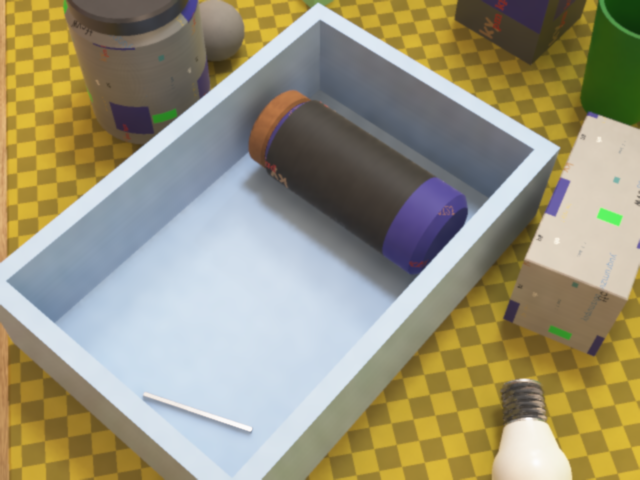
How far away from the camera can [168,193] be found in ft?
2.01

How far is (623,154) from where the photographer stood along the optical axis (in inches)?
22.73

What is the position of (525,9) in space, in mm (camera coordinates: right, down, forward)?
(153, -171, 684)

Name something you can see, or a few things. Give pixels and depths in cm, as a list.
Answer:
- jar (357,180): 58.3 cm
- bulb (527,437): 51.5 cm

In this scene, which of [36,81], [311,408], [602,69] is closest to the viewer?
[311,408]

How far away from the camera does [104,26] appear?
1.891 ft

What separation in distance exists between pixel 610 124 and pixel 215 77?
11.71 inches

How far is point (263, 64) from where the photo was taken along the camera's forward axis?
24.29 inches

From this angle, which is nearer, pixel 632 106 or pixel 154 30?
pixel 154 30

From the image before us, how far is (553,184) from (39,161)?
1.214ft

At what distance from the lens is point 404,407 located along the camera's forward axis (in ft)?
1.85

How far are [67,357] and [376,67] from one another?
11.29 inches

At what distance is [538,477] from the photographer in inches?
19.60

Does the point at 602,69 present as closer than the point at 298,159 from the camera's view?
No

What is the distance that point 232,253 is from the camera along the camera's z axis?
0.62 metres

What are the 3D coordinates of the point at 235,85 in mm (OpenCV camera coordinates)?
(-56, -102, 607)

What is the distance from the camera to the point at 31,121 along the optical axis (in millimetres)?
686

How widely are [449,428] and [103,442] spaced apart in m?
0.21
